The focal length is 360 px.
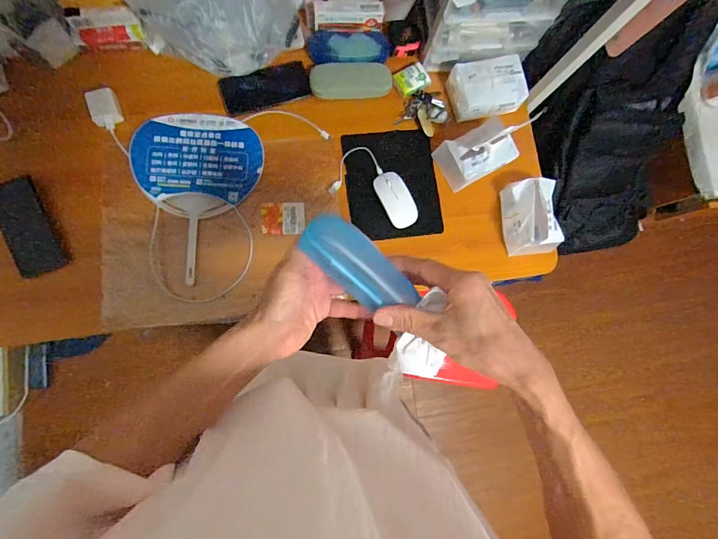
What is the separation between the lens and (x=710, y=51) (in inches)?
36.38

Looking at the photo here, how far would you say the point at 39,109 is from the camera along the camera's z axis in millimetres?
621

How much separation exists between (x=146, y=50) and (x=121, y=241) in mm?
363

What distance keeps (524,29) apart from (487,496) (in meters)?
1.378

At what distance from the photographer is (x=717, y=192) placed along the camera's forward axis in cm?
95.4

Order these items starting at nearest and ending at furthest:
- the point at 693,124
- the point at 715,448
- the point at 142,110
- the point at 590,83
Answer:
the point at 142,110, the point at 590,83, the point at 693,124, the point at 715,448

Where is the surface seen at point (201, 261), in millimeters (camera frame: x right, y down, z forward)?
(-279, -15, 633)

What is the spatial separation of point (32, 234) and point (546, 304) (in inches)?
69.65

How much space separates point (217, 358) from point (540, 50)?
3.052 ft

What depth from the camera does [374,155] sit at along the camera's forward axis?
2.259ft

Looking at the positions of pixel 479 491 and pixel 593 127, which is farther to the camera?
pixel 479 491

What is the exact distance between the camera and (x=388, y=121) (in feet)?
2.278

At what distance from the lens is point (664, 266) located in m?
1.363

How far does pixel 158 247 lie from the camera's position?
620mm

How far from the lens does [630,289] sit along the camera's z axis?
4.722 ft

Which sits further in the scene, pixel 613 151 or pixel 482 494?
pixel 482 494

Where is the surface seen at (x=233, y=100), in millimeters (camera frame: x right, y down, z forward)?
(-246, -331, 701)

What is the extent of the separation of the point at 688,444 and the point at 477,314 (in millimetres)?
2003

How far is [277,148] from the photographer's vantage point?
66.8 cm

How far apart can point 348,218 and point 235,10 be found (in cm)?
38.6

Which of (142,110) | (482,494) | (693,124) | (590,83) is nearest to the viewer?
(142,110)

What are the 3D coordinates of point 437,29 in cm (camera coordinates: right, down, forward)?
(13.8, -42.4, 63.0)

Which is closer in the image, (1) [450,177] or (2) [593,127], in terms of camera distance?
(1) [450,177]
